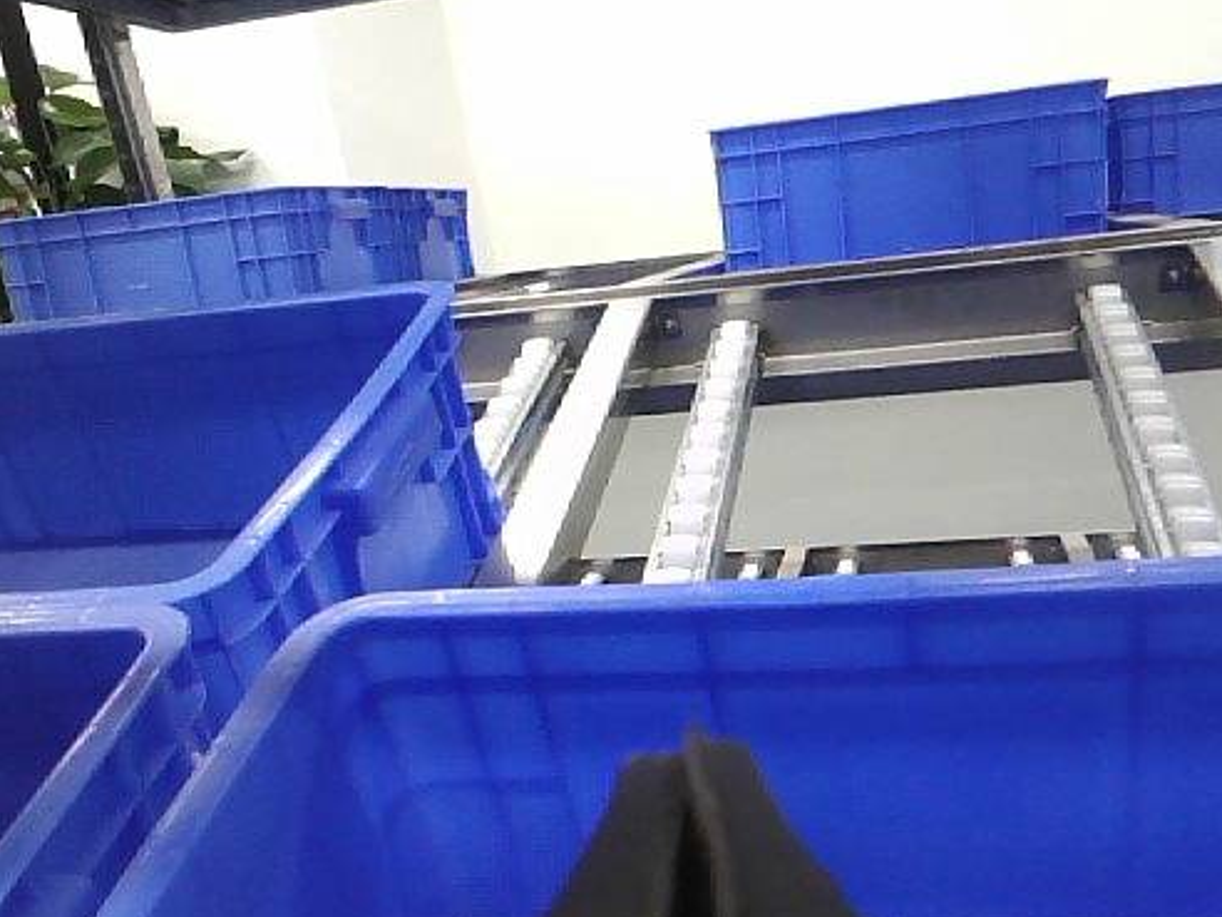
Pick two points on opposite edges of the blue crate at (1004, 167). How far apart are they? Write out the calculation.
True size: about 42.6 cm
Edges: (722, 198), (1107, 155)
Size in the image = sqrt((1107 - 722)^2 + (198 - 155)^2) = 387 px
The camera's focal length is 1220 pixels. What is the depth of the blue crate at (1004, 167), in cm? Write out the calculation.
Distance from the camera = focal length * true size / size in the image = 1220 * 42.6 / 387 = 134.3 cm
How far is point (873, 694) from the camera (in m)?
0.42
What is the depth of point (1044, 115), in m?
1.34
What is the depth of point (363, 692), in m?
0.45
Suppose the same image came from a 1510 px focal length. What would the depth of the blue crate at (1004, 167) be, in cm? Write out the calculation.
Distance from the camera = focal length * true size / size in the image = 1510 * 42.6 / 387 = 166.2 cm
